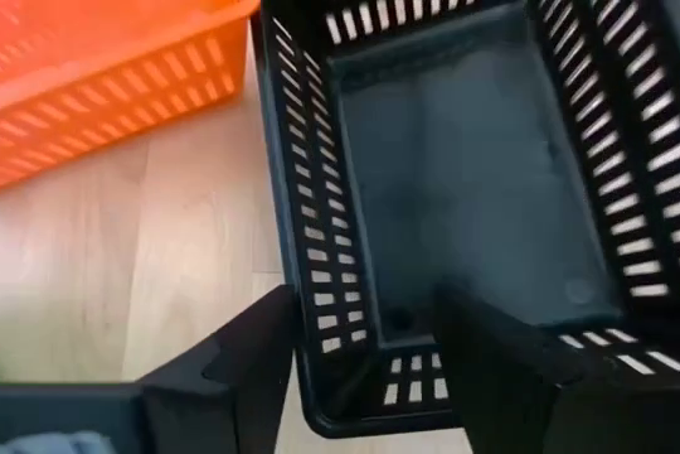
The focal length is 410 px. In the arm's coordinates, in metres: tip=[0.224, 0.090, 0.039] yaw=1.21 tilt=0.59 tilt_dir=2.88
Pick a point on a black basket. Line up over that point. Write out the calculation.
Black basket: pixel (493, 131)
Going straight down, the gripper lands at: (361, 304)
Error right in the image ≈ 0.052 m
Error up in the image ≈ 0.066 m
Image right, in the arm's axes = (cos(yaw), sin(yaw)) = (cos(1.21), sin(1.21)) = (0.353, 0.936)
Image up, in the arm's axes = (-sin(yaw), cos(yaw)) = (-0.936, 0.353)
Move = error right · image right + error up · image up = 0.052 · (0.353, 0.936) + 0.066 · (-0.936, 0.353) = (-0.043, 0.072) m
Target = tip + move = (0.224, 0.090) + (-0.043, 0.072) = (0.181, 0.162) m
Distance to move = √((-0.043)² + 0.072²) = 0.084 m
Lined up already (within 0.02 m)? 0.084 ≥ 0.02, so no
